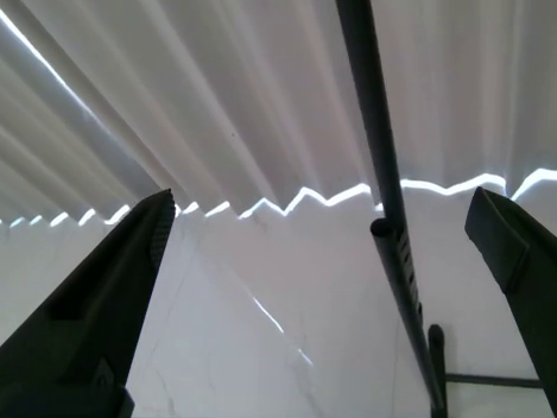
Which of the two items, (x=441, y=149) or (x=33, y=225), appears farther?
(x=33, y=225)

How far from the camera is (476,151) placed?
1.128 metres

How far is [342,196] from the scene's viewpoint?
1368 millimetres

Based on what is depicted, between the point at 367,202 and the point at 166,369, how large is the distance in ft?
2.750

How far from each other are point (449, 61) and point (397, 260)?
0.741 metres

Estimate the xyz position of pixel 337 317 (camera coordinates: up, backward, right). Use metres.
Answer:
(-0.313, -1.102, 0.172)

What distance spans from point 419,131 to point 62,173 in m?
1.379

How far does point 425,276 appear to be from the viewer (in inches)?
43.31

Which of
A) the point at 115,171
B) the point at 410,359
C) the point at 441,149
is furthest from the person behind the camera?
the point at 115,171

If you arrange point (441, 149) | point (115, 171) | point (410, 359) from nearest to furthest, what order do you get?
point (410, 359), point (441, 149), point (115, 171)

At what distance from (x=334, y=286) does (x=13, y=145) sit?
4.311ft

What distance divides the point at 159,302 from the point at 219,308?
0.804 feet

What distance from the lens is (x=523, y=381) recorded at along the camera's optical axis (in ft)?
2.800

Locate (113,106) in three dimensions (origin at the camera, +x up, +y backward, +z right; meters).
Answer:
(0.320, -1.216, -0.512)

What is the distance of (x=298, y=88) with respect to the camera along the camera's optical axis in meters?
1.070

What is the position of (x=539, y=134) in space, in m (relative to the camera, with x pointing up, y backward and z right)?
(0.204, -1.031, 0.718)

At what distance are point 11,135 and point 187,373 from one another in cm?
108.2

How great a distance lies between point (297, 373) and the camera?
104.5cm

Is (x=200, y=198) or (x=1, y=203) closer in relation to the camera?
(x=200, y=198)

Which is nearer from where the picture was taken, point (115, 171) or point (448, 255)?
point (448, 255)

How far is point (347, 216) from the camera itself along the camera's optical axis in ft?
4.288

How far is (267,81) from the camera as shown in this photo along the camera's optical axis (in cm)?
107.1

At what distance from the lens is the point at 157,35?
1.005m
